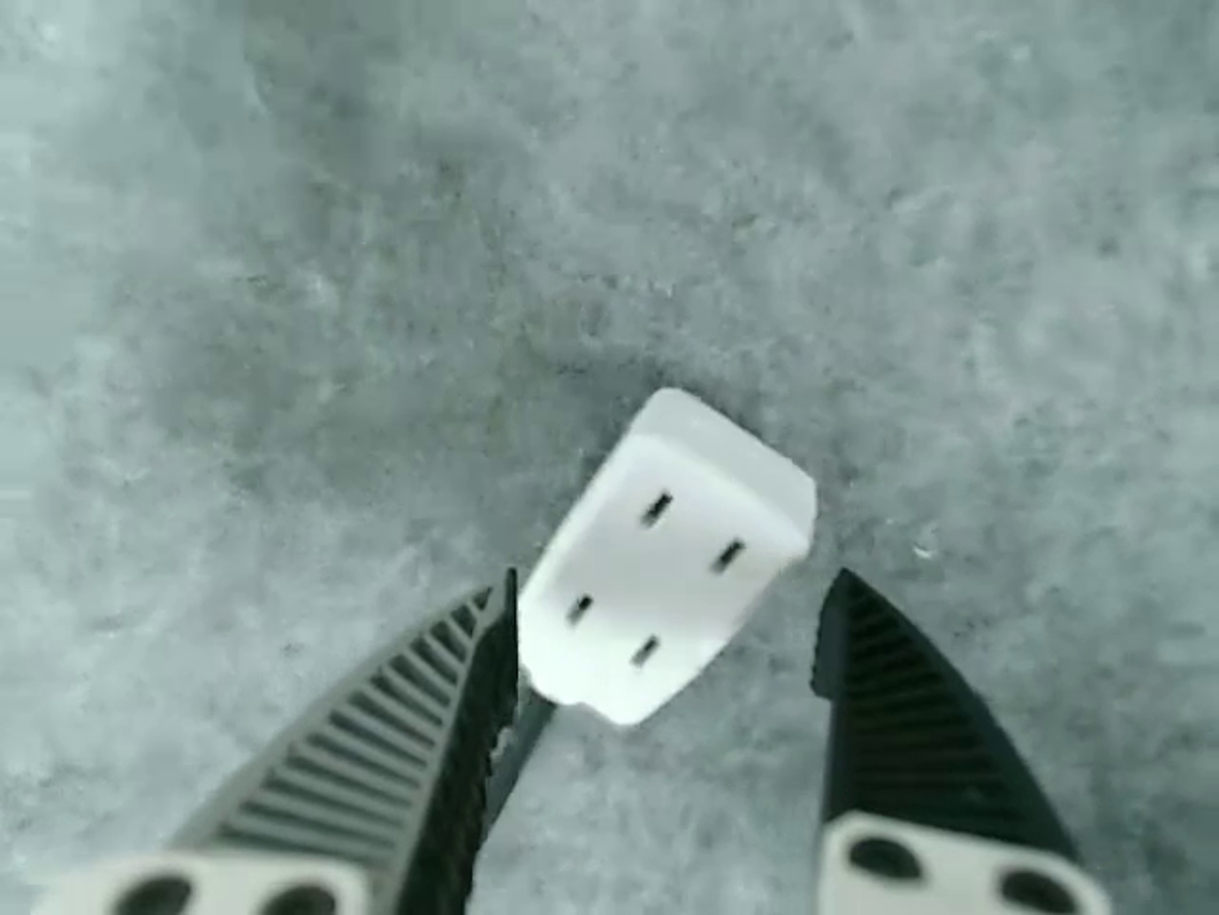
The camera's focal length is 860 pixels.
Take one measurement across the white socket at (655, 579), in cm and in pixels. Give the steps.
Physical span: about 5.2 cm
Edge pixels: (569, 704), (753, 438)
Apparent span = sqrt((753 - 569)^2 + (704 - 438)^2) = 323 px
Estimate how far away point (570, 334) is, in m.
0.126
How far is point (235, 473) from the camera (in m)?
0.139
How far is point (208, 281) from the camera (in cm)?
12.5
